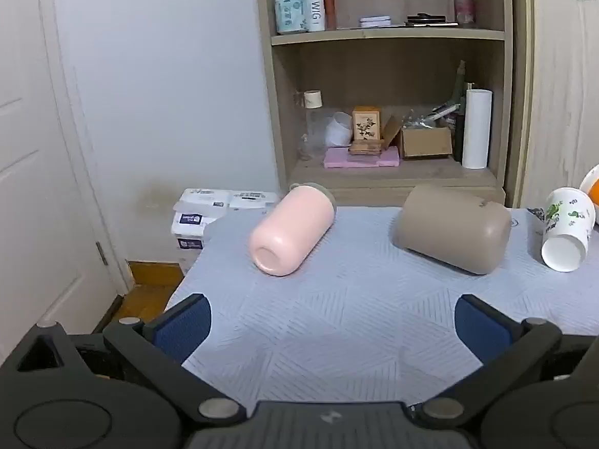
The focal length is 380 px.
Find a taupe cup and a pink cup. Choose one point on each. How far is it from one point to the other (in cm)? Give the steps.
Taupe cup: at (458, 228), depth ≈ 35.5 cm
Pink cup: at (285, 237), depth ≈ 37.5 cm
Difference in the image plane ≈ 16.8 cm
Depth difference = 37.5 − 35.5 = 2.0 cm
Straight-line distance = √(difference in the image plane² + depth difference²) = √(16.8² + 2.0²) = 16.9 cm
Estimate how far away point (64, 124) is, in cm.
107.4
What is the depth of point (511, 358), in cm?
7.1
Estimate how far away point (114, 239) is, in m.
1.373
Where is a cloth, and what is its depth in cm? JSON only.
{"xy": [362, 325], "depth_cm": 32.7}
